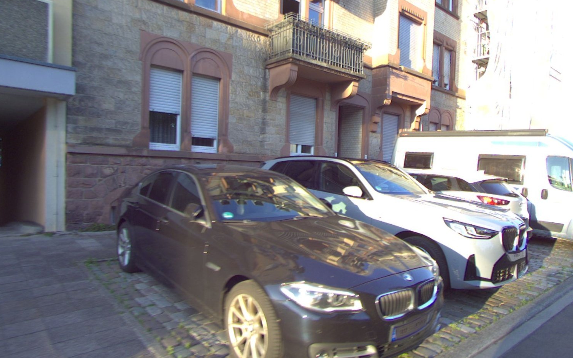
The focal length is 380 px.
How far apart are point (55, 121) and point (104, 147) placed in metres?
0.94

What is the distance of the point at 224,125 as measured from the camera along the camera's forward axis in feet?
31.5

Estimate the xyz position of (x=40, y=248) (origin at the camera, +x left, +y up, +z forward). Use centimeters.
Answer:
(383, -104, 595)

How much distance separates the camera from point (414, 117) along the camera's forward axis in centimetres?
1492

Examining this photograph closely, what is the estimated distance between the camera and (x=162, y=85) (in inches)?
343

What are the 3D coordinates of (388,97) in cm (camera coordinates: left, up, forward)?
(-348, 266, 1294)

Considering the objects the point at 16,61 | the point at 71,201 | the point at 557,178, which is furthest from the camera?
the point at 557,178

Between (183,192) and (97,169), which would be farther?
(97,169)

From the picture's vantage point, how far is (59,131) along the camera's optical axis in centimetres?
723

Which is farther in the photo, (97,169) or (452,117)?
(452,117)

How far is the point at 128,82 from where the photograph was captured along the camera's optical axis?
8.04 m

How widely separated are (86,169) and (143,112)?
5.45 feet

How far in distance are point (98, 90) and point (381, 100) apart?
8878mm

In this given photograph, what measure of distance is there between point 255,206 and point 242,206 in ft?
0.74

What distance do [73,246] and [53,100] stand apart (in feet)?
9.29

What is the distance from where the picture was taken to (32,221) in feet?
26.6

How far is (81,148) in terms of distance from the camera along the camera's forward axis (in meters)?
7.35

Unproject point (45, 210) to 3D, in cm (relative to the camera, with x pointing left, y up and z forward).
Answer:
(445, -56, 706)

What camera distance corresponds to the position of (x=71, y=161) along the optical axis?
7.30 metres

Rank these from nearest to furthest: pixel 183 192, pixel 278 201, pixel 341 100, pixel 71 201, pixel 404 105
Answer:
pixel 183 192
pixel 278 201
pixel 71 201
pixel 341 100
pixel 404 105

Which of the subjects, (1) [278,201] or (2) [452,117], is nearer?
(1) [278,201]

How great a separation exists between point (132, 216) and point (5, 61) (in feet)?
11.8

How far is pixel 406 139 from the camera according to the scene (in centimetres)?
1081
